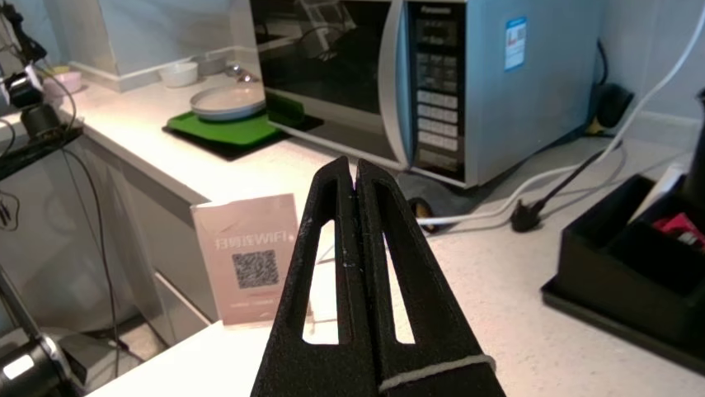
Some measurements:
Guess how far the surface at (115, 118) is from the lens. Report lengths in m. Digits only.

1.304

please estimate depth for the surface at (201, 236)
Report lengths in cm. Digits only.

52.5

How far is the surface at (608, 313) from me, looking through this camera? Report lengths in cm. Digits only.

53.8

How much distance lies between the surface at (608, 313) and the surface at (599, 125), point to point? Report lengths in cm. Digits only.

47.9

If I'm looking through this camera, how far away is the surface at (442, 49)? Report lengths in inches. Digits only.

27.2

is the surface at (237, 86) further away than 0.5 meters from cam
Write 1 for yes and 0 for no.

1

